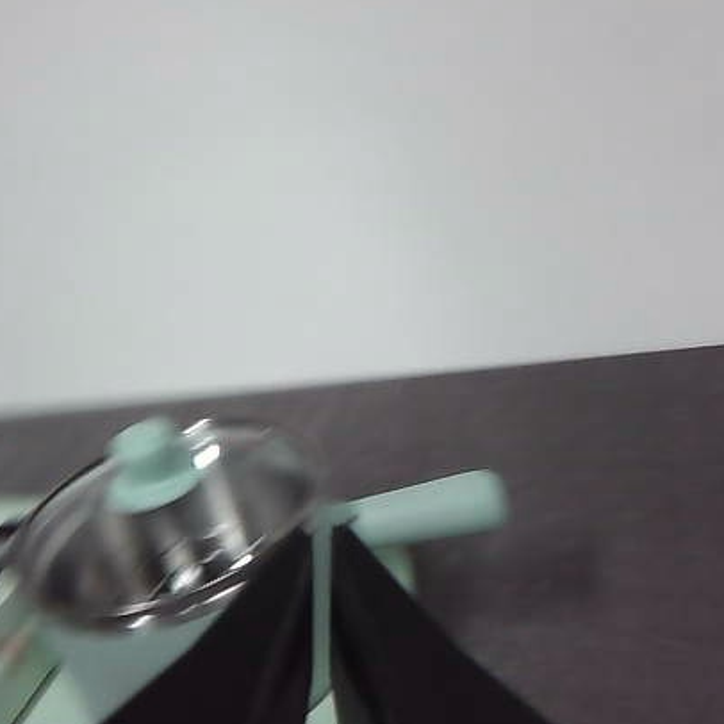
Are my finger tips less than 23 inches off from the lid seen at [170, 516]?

yes

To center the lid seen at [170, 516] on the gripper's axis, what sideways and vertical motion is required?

left 2.8 inches; down 5.4 inches

